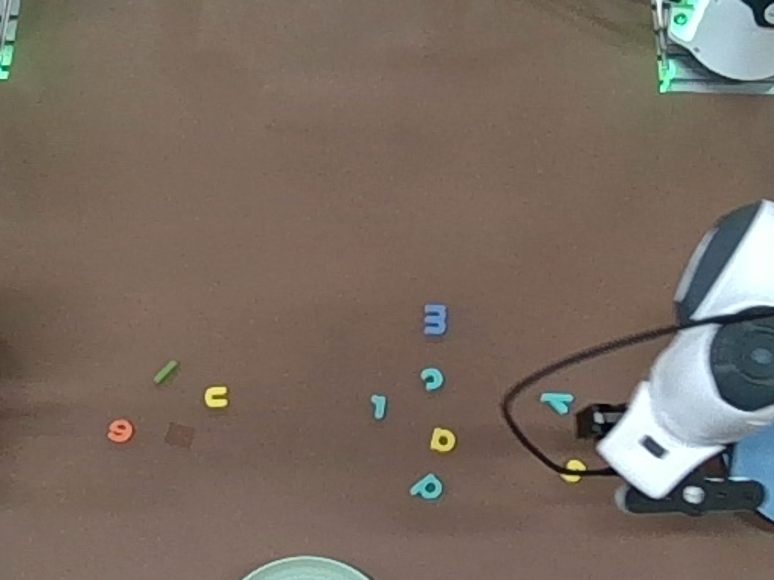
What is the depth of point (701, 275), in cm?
71.4
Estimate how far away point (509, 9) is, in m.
1.29
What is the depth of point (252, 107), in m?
1.24
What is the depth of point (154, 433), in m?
1.11
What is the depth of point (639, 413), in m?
0.80
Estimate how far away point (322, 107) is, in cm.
123.5
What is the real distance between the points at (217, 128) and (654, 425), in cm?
70.2
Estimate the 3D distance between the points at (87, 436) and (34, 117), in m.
0.43
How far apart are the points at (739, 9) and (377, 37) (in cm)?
43.7
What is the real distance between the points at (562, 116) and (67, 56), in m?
0.64
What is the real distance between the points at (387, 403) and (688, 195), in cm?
45.8
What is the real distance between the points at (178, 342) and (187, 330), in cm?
1.8
